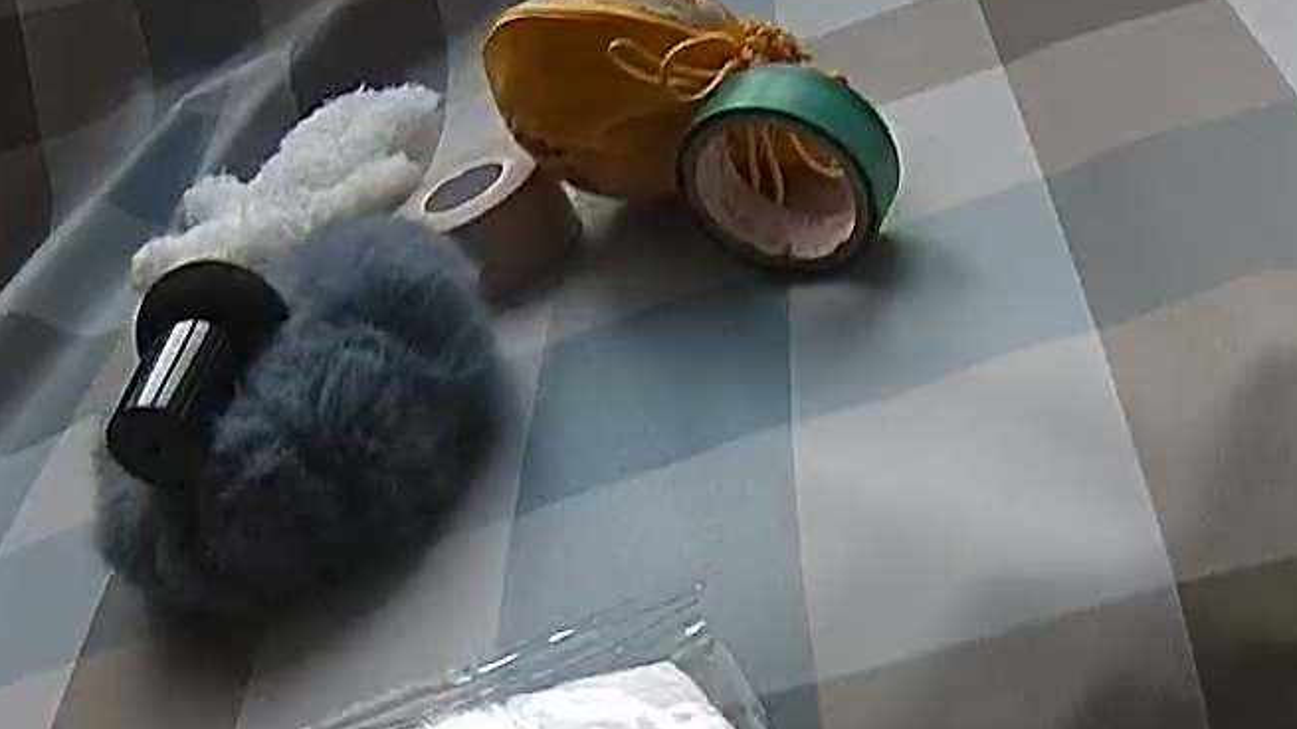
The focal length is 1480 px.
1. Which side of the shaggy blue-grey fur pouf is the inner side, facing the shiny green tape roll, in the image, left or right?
Right
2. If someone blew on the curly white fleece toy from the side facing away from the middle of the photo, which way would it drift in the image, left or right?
Right
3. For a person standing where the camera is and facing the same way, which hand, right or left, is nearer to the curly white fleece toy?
Left
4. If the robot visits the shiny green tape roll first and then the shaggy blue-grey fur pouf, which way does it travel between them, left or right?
Left
